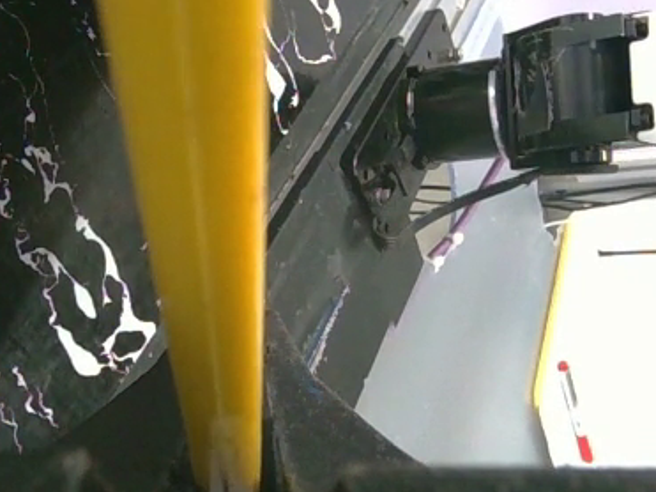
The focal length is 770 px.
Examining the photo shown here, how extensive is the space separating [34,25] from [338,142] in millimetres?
217

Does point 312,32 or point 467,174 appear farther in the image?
point 467,174

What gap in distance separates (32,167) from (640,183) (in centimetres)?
68.8

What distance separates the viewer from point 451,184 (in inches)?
22.70

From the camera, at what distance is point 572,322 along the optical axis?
87.2cm

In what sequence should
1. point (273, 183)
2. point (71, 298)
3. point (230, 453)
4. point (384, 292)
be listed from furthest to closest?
point (384, 292), point (273, 183), point (71, 298), point (230, 453)

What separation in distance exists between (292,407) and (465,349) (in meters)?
0.53

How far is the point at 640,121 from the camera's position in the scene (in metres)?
0.41

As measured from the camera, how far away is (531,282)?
77.9 cm

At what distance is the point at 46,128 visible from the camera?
0.25 metres

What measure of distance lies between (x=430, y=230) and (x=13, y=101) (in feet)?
1.18

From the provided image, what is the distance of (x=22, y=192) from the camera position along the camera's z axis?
0.787 feet

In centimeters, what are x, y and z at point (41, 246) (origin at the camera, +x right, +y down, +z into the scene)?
(-9.6, 0.0, 24.6)

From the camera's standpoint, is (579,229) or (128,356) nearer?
(128,356)

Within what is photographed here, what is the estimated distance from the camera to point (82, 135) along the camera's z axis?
0.26 m

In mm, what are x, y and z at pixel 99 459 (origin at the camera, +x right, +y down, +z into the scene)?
(-23, 22, 76)

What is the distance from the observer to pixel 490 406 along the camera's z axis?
65.9 centimetres

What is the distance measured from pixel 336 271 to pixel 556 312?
0.47m

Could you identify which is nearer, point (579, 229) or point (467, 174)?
point (467, 174)

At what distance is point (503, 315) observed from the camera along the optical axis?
0.70 metres

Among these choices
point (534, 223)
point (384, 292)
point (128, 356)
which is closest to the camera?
point (128, 356)

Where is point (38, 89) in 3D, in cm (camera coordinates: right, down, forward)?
(-9.7, -5.2, 24.6)

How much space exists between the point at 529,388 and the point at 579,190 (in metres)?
0.22
